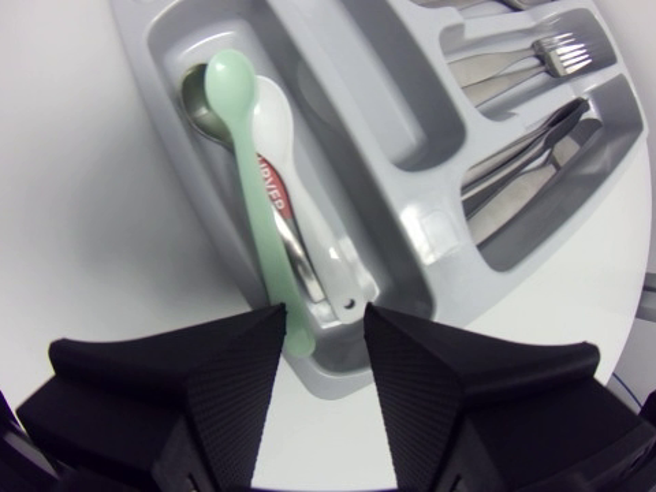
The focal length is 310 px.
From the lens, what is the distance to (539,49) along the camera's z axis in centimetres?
17.0

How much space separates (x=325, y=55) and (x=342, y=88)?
0.017 m

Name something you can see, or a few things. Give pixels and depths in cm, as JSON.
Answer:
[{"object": "white spoon", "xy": [280, 130], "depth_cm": 13.6}, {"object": "green spoon", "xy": [252, 178], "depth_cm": 11.7}, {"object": "metal spoon", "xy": [196, 100], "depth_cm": 12.1}]

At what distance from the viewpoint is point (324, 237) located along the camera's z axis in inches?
5.85

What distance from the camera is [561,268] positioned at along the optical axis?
0.644ft

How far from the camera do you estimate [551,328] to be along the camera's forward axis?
7.83 inches

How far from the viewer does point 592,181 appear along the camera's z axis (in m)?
0.148

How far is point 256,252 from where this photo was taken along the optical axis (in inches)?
4.75

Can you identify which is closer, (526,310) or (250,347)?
(250,347)

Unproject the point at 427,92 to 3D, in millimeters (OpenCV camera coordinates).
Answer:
(45, -69, 122)

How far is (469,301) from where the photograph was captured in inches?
5.04

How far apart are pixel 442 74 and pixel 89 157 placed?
0.179 metres

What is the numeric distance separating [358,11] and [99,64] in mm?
146

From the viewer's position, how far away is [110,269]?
132 millimetres

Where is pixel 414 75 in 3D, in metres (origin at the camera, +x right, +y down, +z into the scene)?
(0.039, -0.077, 0.122)

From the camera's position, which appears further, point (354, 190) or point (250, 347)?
point (354, 190)

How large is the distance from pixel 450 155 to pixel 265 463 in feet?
0.657

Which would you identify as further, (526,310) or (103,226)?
(526,310)
